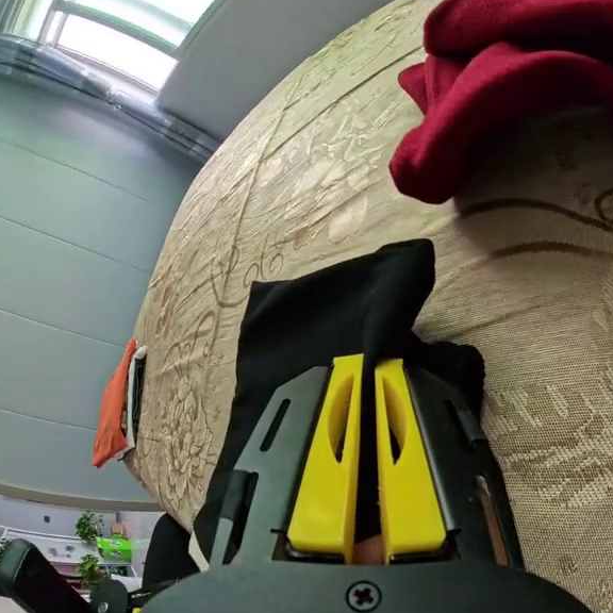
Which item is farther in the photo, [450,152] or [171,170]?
[171,170]

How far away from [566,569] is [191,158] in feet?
12.964

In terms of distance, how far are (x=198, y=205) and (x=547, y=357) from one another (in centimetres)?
179.9

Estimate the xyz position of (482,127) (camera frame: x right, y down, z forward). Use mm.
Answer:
(155, -185, 234)

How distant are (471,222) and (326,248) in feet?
0.837

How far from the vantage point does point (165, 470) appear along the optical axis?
2.468ft

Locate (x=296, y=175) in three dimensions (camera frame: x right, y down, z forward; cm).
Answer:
(-3.6, -33.6, 74.9)

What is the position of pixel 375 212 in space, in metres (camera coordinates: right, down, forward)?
(0.099, -0.148, 0.447)

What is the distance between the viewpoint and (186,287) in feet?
3.795

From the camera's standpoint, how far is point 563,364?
0.587 ft

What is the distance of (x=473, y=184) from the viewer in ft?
1.063

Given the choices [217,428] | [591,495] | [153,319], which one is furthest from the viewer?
[153,319]

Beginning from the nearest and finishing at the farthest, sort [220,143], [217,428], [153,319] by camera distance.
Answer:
[217,428]
[153,319]
[220,143]

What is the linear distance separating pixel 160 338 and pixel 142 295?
68.72 inches

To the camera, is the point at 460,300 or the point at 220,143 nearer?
the point at 460,300

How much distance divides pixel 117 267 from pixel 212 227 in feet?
6.687

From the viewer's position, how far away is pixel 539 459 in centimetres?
16.1

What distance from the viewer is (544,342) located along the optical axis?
0.653 feet

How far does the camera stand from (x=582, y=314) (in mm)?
181

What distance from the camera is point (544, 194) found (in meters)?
0.249

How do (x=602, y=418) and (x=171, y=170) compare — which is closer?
(x=602, y=418)

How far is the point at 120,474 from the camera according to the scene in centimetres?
213.4

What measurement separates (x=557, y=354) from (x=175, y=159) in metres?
3.790
